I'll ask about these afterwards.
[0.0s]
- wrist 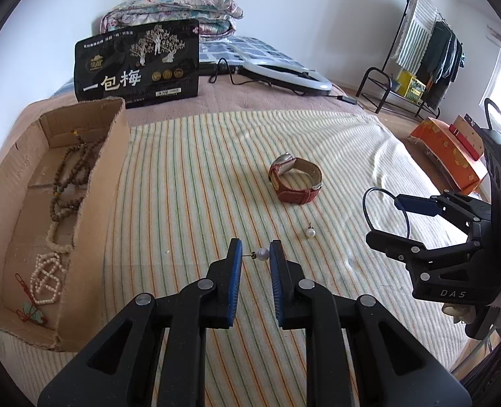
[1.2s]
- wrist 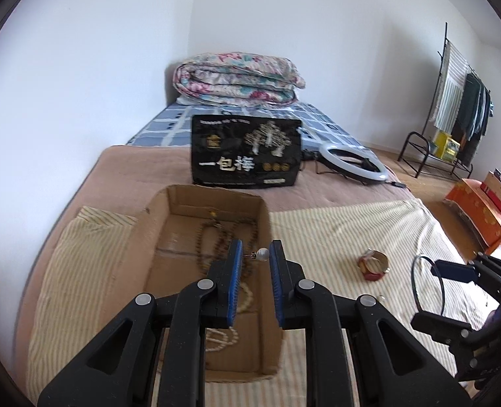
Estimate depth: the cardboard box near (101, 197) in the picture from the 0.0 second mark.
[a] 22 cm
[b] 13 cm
[b] 13 cm

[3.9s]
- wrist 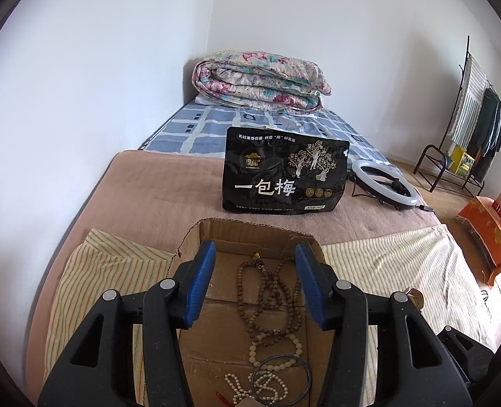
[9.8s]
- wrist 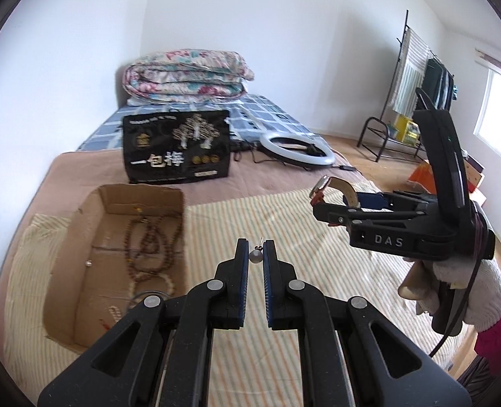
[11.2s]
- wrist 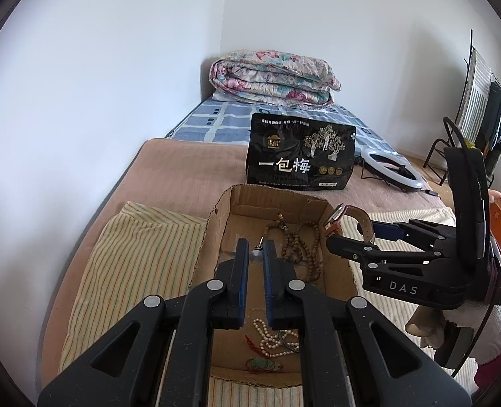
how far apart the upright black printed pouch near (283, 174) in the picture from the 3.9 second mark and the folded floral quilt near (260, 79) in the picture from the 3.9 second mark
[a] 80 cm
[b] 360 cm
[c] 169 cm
[a] 80 cm

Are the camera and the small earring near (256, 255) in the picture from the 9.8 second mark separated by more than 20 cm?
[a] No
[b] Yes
[a] No

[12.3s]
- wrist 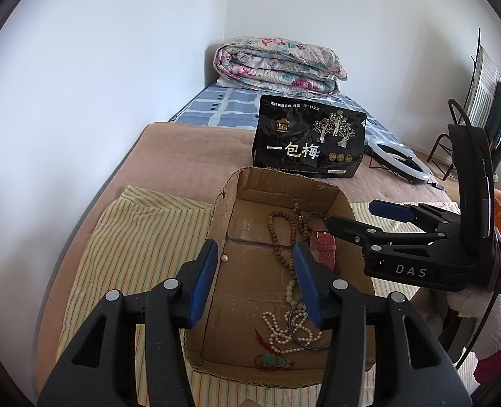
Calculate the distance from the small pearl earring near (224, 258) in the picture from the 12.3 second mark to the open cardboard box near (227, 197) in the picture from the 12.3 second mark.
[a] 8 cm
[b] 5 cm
[a] 8 cm

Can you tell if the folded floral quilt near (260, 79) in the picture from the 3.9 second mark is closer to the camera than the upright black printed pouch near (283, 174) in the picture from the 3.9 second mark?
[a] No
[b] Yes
[a] No

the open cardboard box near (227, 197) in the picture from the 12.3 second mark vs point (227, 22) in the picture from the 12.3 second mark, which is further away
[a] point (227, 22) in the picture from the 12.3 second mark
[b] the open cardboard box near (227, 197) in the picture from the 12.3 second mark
[a] point (227, 22) in the picture from the 12.3 second mark

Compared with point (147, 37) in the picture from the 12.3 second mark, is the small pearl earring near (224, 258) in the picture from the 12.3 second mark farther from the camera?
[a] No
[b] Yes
[a] No

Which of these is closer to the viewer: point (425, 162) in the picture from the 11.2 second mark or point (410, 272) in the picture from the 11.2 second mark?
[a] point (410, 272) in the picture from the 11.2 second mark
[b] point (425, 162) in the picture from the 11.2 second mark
[a] point (410, 272) in the picture from the 11.2 second mark

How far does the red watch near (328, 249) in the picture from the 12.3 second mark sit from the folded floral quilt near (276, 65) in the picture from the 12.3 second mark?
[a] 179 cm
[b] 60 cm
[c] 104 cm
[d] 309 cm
[c] 104 cm

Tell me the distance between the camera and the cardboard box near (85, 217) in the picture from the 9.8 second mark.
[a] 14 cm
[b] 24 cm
[b] 24 cm

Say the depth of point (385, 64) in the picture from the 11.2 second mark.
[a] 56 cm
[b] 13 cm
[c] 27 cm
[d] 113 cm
[d] 113 cm

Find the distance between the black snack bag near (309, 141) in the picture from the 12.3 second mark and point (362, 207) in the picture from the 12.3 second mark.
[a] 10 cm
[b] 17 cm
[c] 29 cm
[b] 17 cm

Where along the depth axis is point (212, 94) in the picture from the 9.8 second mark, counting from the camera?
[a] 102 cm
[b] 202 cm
[a] 102 cm

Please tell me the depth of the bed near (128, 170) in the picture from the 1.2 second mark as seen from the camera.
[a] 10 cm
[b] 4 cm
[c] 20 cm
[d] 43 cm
[d] 43 cm

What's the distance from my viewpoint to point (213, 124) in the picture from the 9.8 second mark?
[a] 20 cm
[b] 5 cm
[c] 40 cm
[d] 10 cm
[c] 40 cm

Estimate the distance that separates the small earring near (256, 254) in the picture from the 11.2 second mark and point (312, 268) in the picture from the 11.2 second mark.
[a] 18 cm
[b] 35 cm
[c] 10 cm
[a] 18 cm

